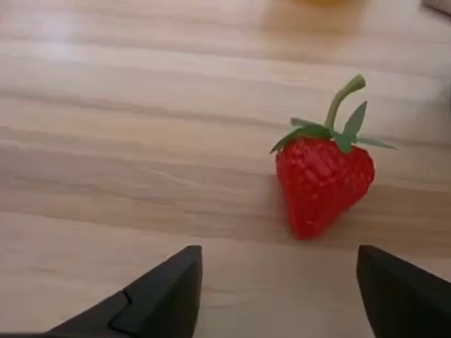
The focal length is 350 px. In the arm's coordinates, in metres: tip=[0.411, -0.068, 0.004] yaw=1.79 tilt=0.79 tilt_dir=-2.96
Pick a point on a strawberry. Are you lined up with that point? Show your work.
Strawberry: at (323, 186)
Where the gripper would land, going straight down: (281, 270)
Offset right in the image ≈ 0.012 m
Offset up in the image ≈ 0.021 m
Image right, in the arm's axes = (cos(yaw), sin(yaw)) = (cos(1.79), sin(1.79)) = (-0.217, 0.976)
Image up, in the arm's axes = (-sin(yaw), cos(yaw)) = (-0.976, -0.217)
Move = offset right × image right + offset up × image up = 0.012 × (-0.217, 0.976) + 0.021 × (-0.976, -0.217) = (-0.023, 0.007) m
Target = tip + move = (0.411, -0.068) + (-0.023, 0.007) = (0.388, -0.061) m
Distance to move = √((-0.023)² + 0.007²) = 0.024 m
Lined up (within 0.02 m)? 0.024 ≥ 0.02, so no
